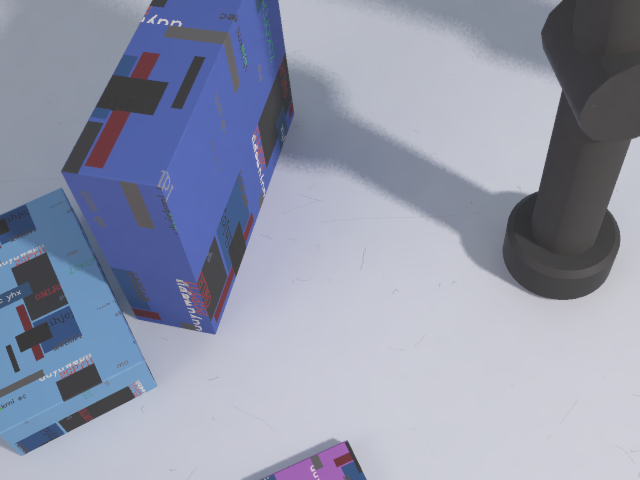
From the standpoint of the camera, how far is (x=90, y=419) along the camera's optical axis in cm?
54.6

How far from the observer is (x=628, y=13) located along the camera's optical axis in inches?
15.13

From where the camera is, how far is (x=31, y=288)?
0.56 metres

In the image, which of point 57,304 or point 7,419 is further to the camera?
point 57,304

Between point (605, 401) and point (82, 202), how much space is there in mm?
344

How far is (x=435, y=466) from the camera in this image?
20.24 inches

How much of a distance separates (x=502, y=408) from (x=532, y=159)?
209 mm

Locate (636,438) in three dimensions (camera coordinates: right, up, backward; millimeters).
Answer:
(195, -122, -515)

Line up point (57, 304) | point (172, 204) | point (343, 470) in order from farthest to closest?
point (57, 304) > point (343, 470) > point (172, 204)

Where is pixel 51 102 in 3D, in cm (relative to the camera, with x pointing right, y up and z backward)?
(-23.0, 11.8, -71.7)

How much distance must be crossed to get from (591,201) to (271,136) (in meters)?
0.24

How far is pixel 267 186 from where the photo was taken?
0.64 metres

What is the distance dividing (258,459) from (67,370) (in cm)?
13.3

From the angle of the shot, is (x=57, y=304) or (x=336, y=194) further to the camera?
(x=336, y=194)

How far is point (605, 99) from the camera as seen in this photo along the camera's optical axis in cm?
41.5

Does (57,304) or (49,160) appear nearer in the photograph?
(57,304)

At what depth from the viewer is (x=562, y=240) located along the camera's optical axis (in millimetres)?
540

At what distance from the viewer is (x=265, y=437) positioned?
533 mm

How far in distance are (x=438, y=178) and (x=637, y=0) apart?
0.903ft

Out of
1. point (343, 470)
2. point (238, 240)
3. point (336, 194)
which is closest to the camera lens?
point (343, 470)

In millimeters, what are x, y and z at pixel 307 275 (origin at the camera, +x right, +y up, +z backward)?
(-9, -25, -599)

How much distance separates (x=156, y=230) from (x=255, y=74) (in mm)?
148

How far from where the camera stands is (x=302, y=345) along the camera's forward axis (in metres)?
0.57
